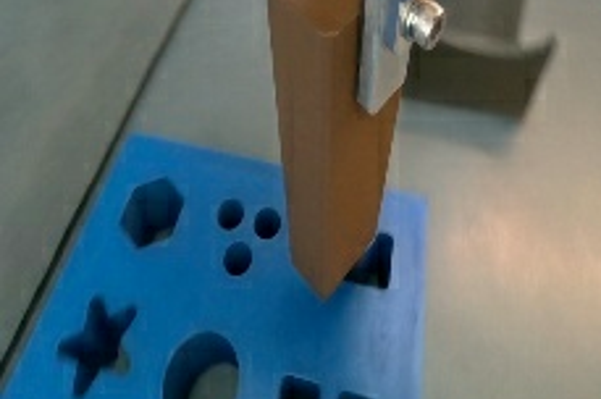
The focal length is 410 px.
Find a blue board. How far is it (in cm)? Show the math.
Pixel: (179, 258)
Endpoints: (48, 307), (423, 307)
Size in pixels = 423 - 48 = 375 px
True size ≈ 23.5 cm
Distance = focal length · true size / size in pixels = 410 · 23.5 / 375 = 25.7 cm
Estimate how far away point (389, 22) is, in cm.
12.6
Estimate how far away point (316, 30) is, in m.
0.128
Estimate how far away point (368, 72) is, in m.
0.141
